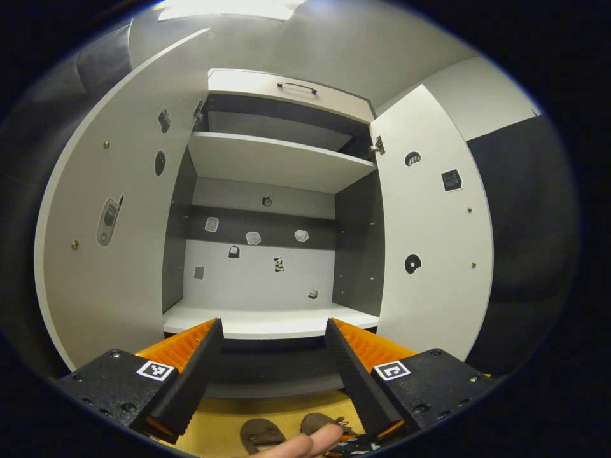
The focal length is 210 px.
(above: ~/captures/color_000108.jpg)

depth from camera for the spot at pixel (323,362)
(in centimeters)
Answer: 46.0 centimeters
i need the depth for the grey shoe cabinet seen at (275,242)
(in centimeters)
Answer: 61.2 centimeters
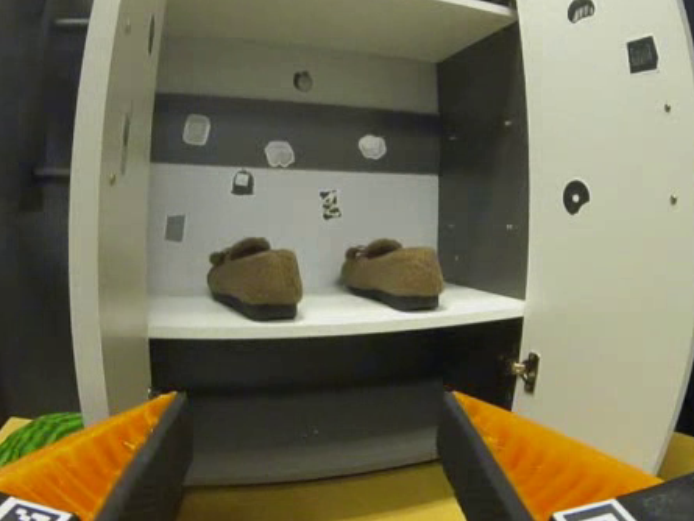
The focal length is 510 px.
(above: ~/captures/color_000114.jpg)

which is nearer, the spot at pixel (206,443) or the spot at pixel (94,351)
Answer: the spot at pixel (94,351)
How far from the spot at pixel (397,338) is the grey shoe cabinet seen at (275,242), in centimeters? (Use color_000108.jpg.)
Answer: 45.1 centimeters
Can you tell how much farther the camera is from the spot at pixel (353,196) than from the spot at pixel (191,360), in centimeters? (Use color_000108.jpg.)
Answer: 52.1 centimeters
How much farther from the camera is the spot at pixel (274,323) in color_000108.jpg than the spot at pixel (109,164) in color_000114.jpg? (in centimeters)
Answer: 15.4 centimeters
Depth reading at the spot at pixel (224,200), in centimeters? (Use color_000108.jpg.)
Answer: 57.2 centimeters
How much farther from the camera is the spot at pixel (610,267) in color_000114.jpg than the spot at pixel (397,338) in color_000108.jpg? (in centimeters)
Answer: 13.3 centimeters
